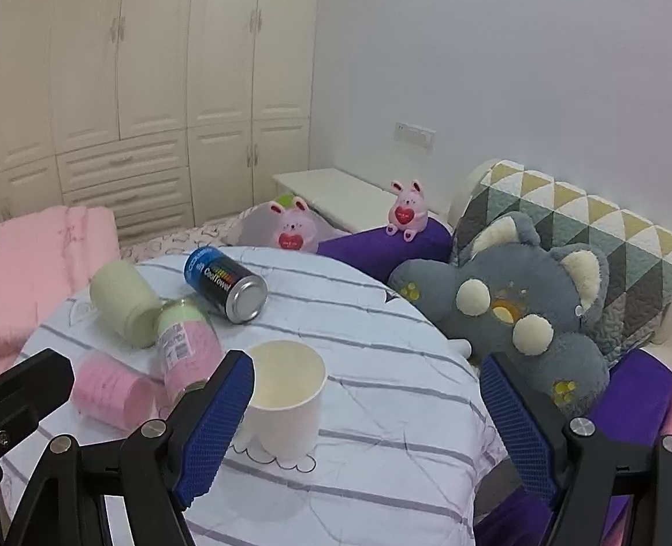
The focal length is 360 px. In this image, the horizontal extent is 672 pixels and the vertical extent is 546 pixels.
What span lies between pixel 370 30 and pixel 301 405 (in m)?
1.718

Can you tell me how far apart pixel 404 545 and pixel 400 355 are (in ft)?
0.698

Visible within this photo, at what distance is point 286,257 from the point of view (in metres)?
0.557

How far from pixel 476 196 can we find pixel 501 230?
0.192m

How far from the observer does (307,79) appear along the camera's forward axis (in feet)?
6.313

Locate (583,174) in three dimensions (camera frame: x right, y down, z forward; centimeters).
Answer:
(70.9, -28.4, 81.8)

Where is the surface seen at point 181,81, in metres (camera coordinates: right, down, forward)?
(-0.840, -0.997, 1.561)

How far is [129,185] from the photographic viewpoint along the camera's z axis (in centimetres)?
167.1

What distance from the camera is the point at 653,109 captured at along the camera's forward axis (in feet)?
1.860

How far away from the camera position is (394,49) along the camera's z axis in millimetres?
1319

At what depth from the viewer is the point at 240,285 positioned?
0.399 metres

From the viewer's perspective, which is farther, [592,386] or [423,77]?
[423,77]

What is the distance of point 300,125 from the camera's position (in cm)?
205.4

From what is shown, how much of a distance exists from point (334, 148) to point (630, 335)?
171.2cm

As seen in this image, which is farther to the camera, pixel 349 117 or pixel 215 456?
pixel 349 117

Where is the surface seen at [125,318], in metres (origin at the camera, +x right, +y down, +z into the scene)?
(-0.232, 0.050, 0.341)

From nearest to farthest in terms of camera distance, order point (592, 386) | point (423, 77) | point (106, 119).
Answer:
point (592, 386), point (423, 77), point (106, 119)

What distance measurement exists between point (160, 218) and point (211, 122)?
0.606m

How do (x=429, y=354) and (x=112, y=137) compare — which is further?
(x=112, y=137)

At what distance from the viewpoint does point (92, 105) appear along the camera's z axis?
1.356 metres

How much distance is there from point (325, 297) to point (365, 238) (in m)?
0.489

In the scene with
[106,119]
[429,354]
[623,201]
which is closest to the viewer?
[429,354]

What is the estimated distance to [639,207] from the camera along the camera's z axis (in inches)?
27.08
